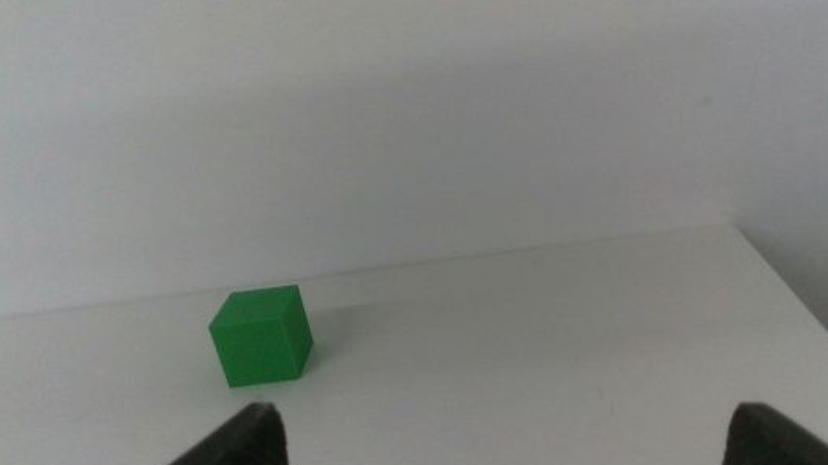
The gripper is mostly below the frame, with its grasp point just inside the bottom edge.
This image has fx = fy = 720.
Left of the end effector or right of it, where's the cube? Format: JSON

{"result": "left"}

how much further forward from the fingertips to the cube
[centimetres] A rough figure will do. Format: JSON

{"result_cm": 34}

